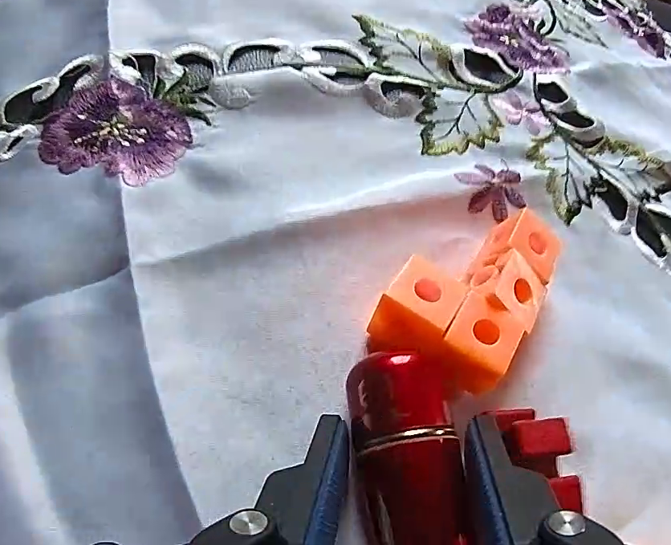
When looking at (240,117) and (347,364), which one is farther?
(240,117)

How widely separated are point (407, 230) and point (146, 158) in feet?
0.309

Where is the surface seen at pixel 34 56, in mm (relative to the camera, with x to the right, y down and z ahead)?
(-139, -97, 177)

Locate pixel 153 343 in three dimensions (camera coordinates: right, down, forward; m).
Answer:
(-0.051, 0.019, 0.131)

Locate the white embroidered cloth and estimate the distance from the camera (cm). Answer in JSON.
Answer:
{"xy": [15, 348], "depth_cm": 12.1}

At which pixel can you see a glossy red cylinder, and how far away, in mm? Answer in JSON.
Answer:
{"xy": [414, 493], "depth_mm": 104}

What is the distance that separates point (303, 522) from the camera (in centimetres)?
7.7

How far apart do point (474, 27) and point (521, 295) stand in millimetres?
171

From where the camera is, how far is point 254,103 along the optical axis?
0.181 metres

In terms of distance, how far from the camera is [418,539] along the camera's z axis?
0.099 meters

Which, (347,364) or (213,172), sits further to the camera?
(213,172)

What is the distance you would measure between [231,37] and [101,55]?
0.058 meters

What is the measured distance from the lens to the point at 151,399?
12.3cm

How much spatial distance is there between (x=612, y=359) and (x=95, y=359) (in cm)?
16.8

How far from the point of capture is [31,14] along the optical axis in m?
0.192

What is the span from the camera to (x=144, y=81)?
178mm

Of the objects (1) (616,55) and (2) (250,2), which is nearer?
(2) (250,2)

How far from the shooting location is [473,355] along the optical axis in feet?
0.410

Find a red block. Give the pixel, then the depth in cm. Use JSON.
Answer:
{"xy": [537, 445], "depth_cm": 10.5}

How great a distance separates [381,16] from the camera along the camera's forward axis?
22.6cm
